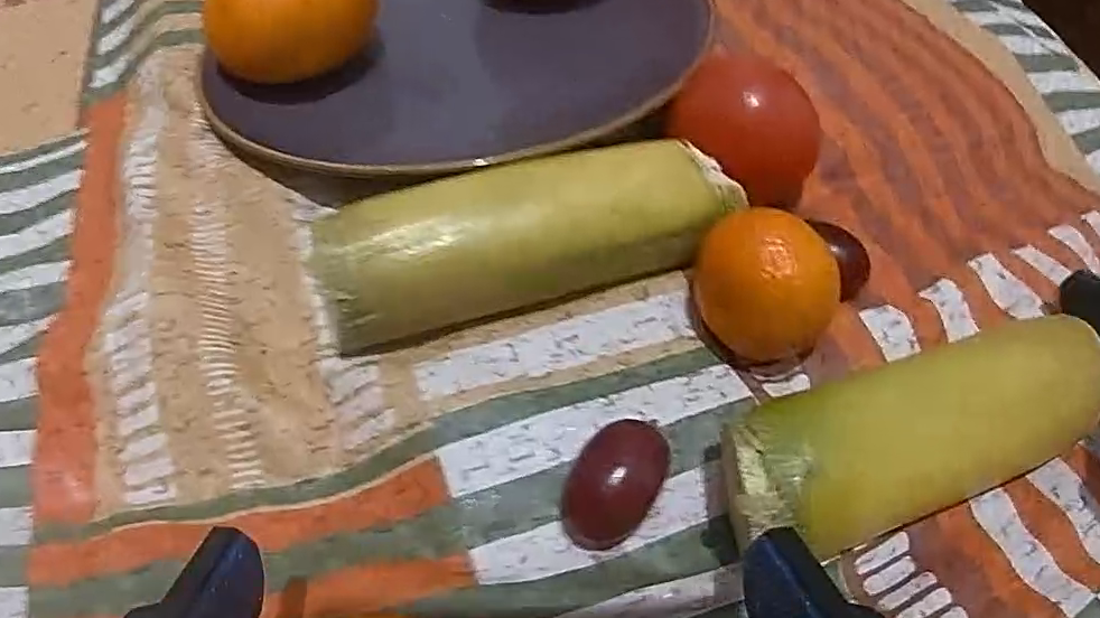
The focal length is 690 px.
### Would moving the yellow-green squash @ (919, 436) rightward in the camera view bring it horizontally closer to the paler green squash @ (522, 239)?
No.

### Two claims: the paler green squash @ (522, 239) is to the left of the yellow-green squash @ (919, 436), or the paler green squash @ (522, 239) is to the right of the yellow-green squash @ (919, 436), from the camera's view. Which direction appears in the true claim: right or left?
Left.

